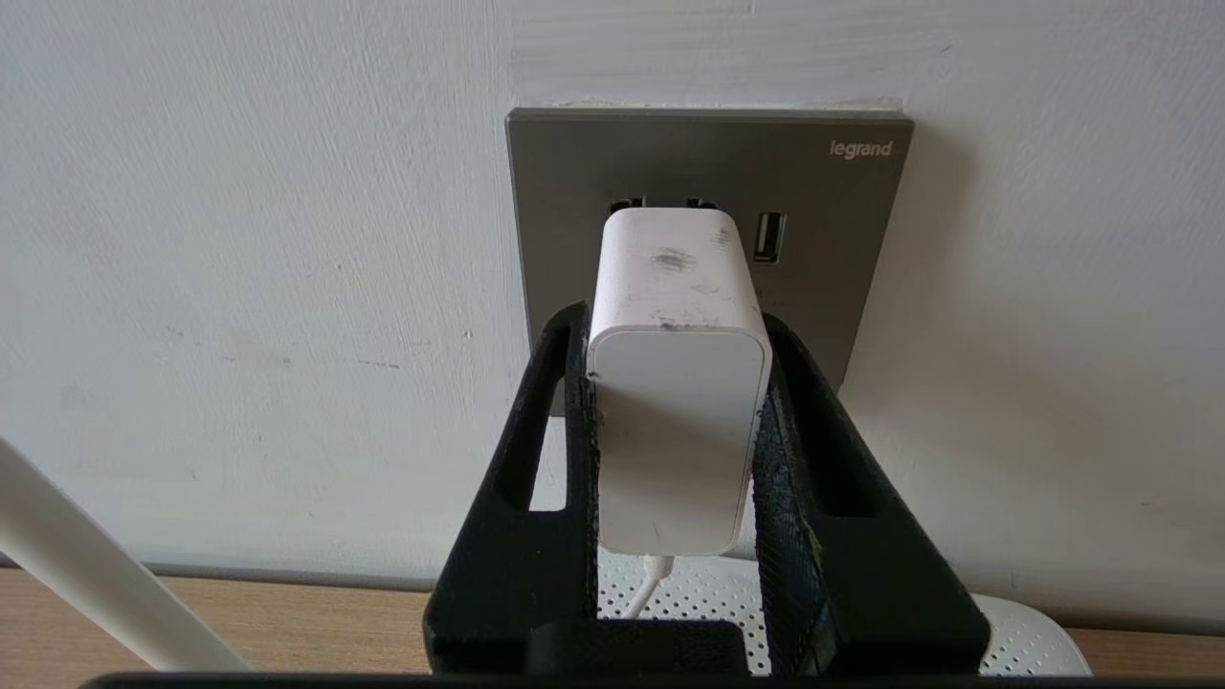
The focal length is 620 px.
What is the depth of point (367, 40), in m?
0.13
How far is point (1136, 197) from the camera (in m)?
0.14
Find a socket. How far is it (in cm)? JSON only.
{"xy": [843, 250], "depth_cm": 14.1}
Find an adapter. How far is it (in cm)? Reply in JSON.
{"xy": [675, 382], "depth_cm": 10.3}
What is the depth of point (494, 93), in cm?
13.2
